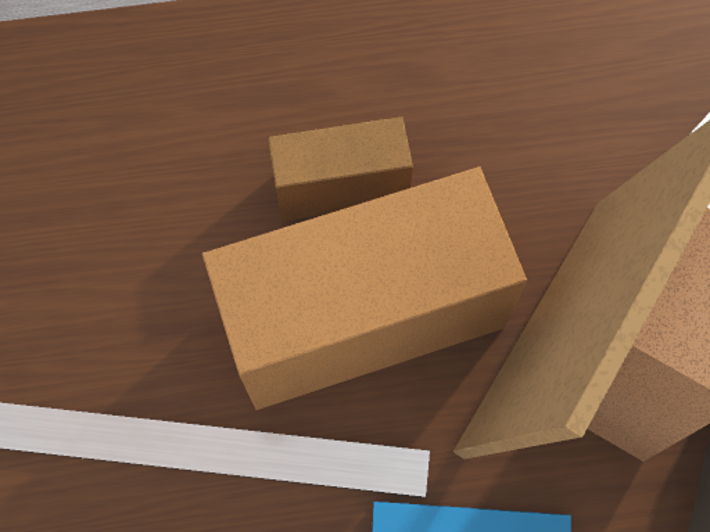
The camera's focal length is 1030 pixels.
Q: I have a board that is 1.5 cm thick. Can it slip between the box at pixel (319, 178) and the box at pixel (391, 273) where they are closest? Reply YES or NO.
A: YES
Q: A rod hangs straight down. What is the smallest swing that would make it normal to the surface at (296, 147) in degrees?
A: around 0°
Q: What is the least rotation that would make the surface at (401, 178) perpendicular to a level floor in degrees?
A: around 0°
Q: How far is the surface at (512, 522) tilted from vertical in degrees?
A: around 90°
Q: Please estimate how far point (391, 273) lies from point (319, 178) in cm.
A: around 8.5 cm
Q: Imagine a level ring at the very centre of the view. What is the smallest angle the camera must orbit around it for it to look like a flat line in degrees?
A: around 71°
